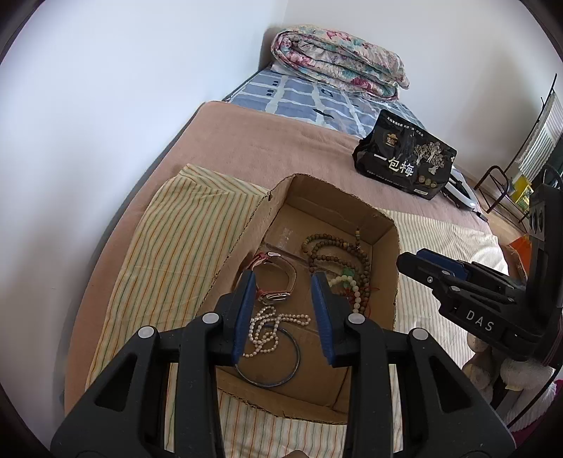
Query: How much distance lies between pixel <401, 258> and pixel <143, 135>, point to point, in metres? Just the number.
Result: 0.387
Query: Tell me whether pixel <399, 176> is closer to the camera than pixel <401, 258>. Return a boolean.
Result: False
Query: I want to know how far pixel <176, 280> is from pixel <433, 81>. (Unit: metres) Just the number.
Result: 1.930
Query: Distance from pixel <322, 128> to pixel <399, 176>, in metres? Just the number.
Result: 0.236
